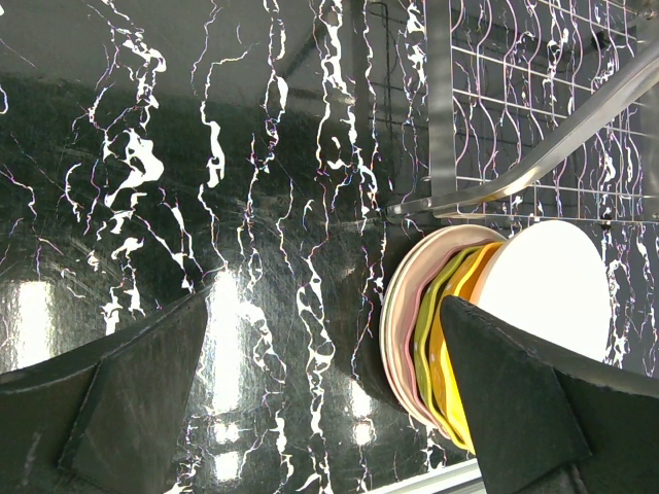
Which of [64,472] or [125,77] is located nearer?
[64,472]

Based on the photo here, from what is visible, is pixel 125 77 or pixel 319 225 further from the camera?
pixel 319 225

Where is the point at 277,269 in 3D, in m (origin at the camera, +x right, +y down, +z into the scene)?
(-0.045, 0.015, 0.338)

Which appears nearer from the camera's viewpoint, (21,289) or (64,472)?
(64,472)

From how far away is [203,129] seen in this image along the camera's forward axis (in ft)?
1.026

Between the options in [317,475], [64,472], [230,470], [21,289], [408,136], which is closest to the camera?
[64,472]

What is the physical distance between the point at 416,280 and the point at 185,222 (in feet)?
0.668

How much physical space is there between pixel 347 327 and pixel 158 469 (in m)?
0.269

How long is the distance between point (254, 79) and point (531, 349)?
0.312 metres

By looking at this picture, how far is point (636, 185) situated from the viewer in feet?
1.972

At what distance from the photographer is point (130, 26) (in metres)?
0.291

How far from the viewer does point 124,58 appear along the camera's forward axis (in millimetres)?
288

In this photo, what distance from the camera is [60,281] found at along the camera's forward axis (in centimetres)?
26.7

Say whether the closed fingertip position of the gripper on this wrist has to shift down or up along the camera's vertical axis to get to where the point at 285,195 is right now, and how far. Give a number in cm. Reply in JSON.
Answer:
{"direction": "up", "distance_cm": 6.7}

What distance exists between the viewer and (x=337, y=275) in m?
0.363

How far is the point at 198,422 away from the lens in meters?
0.305

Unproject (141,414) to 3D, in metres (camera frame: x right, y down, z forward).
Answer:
(-0.045, 0.039, 0.095)

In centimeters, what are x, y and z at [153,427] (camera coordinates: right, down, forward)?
(-4.5, 4.5, 10.2)

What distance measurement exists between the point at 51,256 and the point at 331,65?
0.274m

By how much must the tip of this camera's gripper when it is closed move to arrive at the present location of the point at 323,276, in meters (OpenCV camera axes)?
(-0.004, 0.003, 0.207)

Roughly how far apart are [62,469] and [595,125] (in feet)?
0.883

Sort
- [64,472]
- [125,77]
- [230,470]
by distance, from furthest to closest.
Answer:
[230,470] > [125,77] > [64,472]

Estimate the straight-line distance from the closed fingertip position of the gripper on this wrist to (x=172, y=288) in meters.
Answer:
0.190

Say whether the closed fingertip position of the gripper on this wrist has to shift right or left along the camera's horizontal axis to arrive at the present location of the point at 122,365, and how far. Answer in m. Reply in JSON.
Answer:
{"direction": "left", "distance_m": 0.043}

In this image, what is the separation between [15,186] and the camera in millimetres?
258

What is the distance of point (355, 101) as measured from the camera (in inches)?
14.85

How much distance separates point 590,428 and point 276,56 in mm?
351
